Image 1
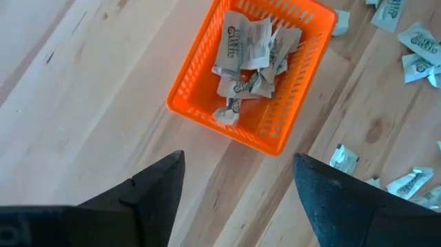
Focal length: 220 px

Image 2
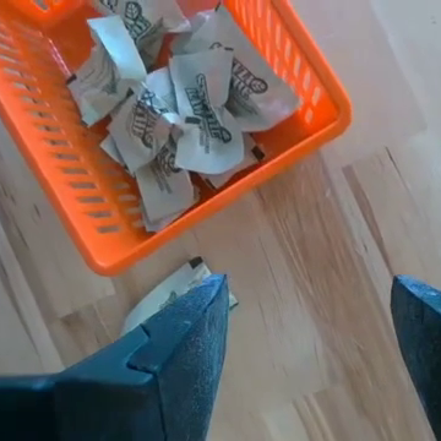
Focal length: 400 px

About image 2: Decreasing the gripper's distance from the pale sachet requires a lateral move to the left.
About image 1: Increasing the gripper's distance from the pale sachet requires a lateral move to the left.
